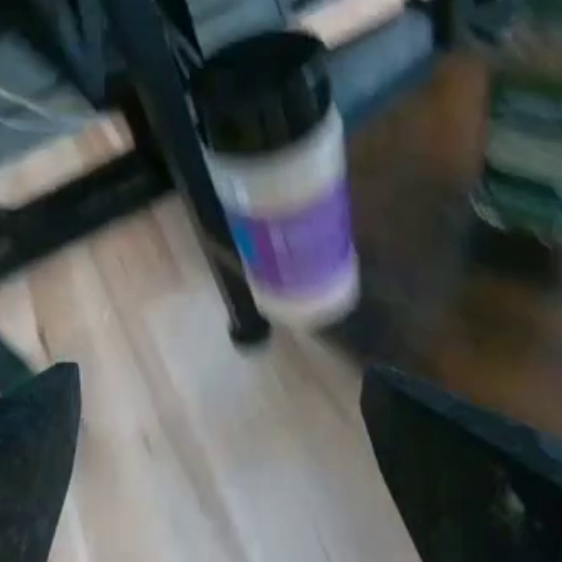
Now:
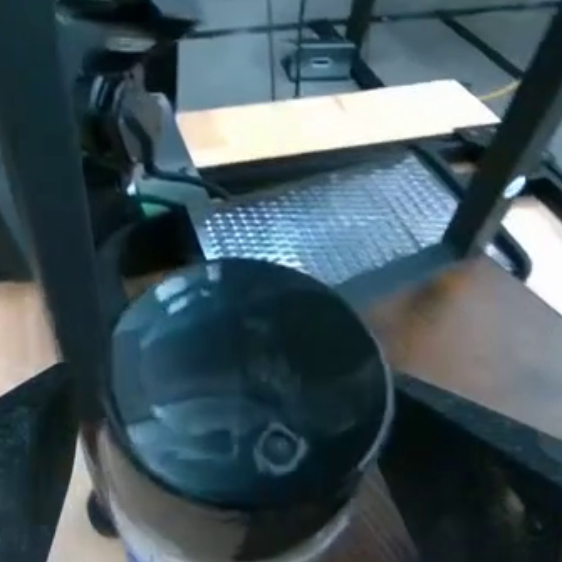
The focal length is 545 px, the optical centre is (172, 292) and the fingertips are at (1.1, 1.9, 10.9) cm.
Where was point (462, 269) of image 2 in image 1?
[455, 59]
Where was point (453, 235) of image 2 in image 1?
[439, 40]
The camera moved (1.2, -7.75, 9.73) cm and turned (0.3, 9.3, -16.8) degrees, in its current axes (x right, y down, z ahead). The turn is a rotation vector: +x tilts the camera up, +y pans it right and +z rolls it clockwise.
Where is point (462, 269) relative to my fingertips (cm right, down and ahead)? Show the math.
Same point in image 1: (455, 59)
Lens distortion: small
Corrected for the turn = (455, 59) rotated by (-0.3, -9.3, 16.8) degrees = (400, 152)
Disparity in y = 152 − 269 = -117 px
Pixels from centre = 152 − 292 = -140 px
Depth = (focal length × move down − pixels from centre × move ahead) ÷ disparity = (545 × (-7.75) − (-140) × 9.73) ÷ (-117) = (-4223.75 − (-1362.2)) ÷ (-117) = -2861.55 ÷ (-117) = 24.5 cm
Right of the camera = (x − centre x) × depth ÷ focal length = (462 − 172) × 24.5 ÷ 545 = 13.0 cm
Down from the camera = (y − centre y) × depth ÷ focal length = (269 − 292) × 24.5 ÷ 545 = -1.0 cm
From the fingertips = (right, down, depth) − fingertips = (13.0, -1.0, 24.5) − (1.1, 1.9, 10.9) = (11.9, -2.9, 13.6) cm
Is that point where the fingertips would close? no
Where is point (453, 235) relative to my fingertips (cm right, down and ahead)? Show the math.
Same point in image 1: (439, 40)
Lens distortion: small
Corrected for the turn = (439, 40) rotated by (-0.3, -9.3, 16.8) degrees = (392, 130)
Disparity in y = 130 − 235 = -105 px
Pixels from centre = 130 − 292 = -162 px
Depth = (focal length × move down − pixels from centre × move ahead) ÷ disparity = (545 × (-7.75) − (-162) × 9.73) ÷ (-105) = (-4223.75 − (-1576.26)) ÷ (-105) = -2647.49 ÷ (-105) = 25.2 cm
Right of the camera = (x − centre x) × depth ÷ focal length = (453 − 172) × 25.2 ÷ 545 = 13.0 cm
Down from the camera = (y − centre y) × depth ÷ focal length = (235 − 292) × 25.2 ÷ 545 = -2.6 cm
From the fingertips = (right, down, depth) − fingertips = (13.0, -2.6, 25.2) − (1.1, 1.9, 10.9) = (11.9, -4.5, 14.3) cm
Is that point where the fingertips would close? no
